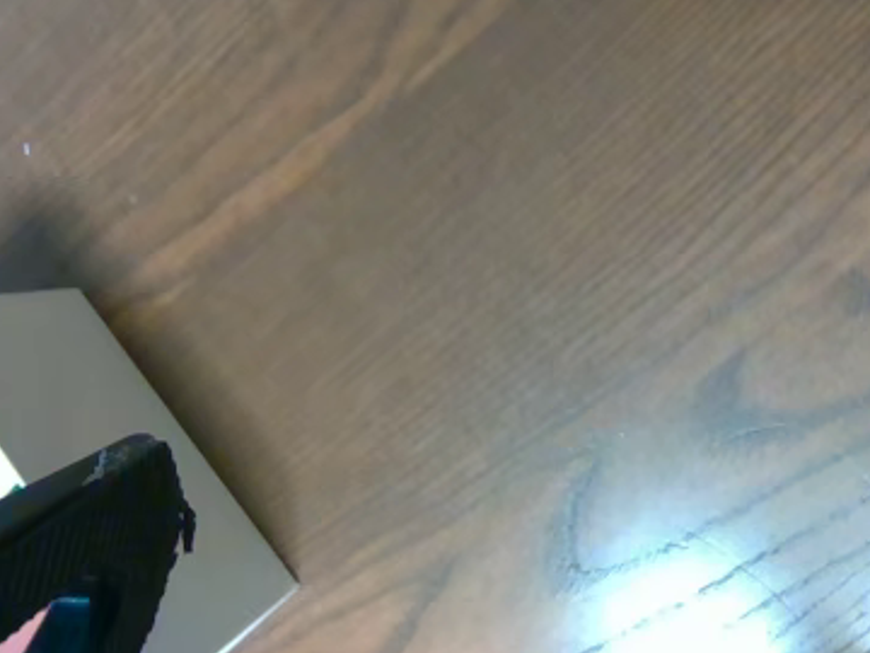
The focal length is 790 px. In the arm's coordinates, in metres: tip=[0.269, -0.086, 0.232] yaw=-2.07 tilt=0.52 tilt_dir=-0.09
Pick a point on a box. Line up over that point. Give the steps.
Box: pixel (13, 356)
Where the gripper would land: (678, 330)
Offset right in the image ≈ -0.278 m
Offset up in the image ≈ -0.013 m
Image right, in the arm's axes = (cos(yaw), sin(yaw)) = (cos(-2.07), sin(-2.07)) = (-0.479, -0.878)
Image up, in the arm's axes = (-sin(yaw), cos(yaw)) = (0.878, -0.479)
Move = offset right × image right + offset up × image up = -0.278 × (-0.479, -0.878) + (-0.013) × (0.878, -0.479) = (0.122, 0.250) m
New position = tip + move = (0.269, -0.086) + (0.122, 0.250) = (0.391, 0.164) m
Distance to move = √(0.122² + 0.250²) = 0.278 m
Already lined up (within 0.02 m)? 0.278 ≥ 0.02, so no
